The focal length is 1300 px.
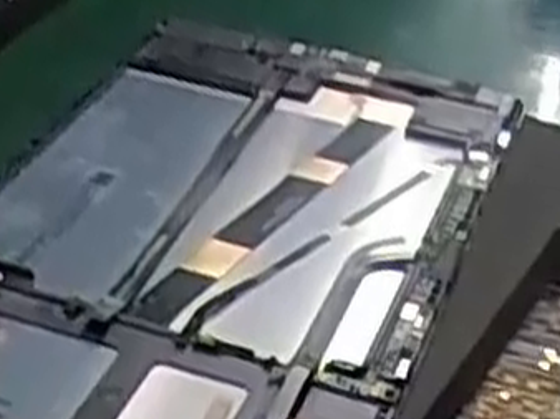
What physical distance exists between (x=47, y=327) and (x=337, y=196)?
0.112 m

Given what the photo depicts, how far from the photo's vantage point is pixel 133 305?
0.372 metres

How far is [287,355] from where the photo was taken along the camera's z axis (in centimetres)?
35.9

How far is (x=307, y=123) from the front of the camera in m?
0.470

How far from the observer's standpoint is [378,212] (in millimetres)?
418

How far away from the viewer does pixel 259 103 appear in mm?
476

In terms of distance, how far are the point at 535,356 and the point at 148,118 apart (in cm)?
15.7

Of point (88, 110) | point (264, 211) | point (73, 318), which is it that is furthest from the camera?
point (88, 110)

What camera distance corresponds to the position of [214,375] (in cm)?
35.4

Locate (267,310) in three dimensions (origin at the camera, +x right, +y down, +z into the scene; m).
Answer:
(-0.004, 0.029, 0.375)

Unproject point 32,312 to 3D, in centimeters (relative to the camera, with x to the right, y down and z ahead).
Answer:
(-7.0, 2.9, 36.9)

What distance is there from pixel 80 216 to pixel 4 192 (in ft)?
0.090

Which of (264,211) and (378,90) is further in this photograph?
(378,90)

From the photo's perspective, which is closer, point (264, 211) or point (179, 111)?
point (264, 211)

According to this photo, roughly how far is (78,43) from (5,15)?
0.176 feet

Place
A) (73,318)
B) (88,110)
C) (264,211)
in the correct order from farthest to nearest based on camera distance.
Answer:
1. (88,110)
2. (264,211)
3. (73,318)

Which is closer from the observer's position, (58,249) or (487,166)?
(58,249)

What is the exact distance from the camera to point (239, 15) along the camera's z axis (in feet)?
5.321

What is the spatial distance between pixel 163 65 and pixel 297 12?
1065mm

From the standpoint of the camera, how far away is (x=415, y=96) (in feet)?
1.613

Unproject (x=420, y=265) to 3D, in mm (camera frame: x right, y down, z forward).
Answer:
(43, 17, 398)

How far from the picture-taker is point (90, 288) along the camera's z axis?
1.227ft

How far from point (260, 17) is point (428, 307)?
4.034 feet
